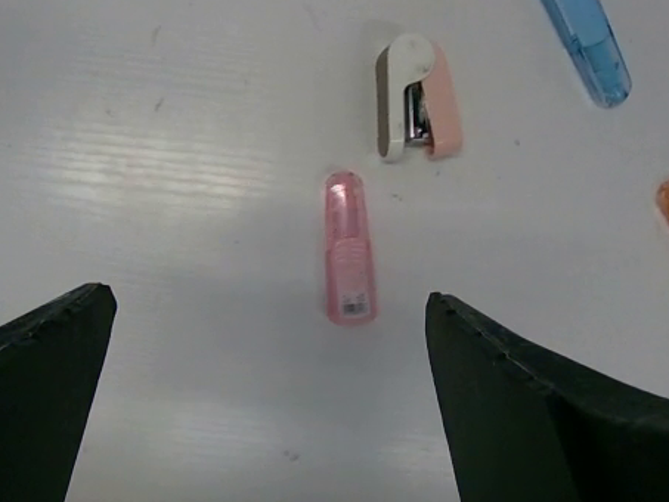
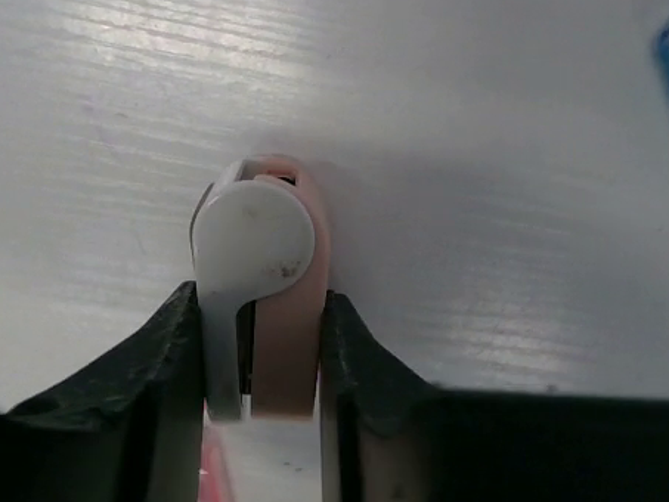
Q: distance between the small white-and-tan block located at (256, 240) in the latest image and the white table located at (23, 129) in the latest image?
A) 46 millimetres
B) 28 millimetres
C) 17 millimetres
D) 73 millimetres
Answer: D
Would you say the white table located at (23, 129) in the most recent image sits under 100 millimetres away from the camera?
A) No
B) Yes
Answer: A
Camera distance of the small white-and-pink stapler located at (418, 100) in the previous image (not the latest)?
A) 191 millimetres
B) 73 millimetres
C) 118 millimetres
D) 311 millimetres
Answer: D
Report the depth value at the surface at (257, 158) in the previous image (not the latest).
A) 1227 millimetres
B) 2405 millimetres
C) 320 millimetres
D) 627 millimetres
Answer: C
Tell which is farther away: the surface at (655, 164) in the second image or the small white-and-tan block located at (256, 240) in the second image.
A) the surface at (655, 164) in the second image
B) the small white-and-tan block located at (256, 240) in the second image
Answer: A
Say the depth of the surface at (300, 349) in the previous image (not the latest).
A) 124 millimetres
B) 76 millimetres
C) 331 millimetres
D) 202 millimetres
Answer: C
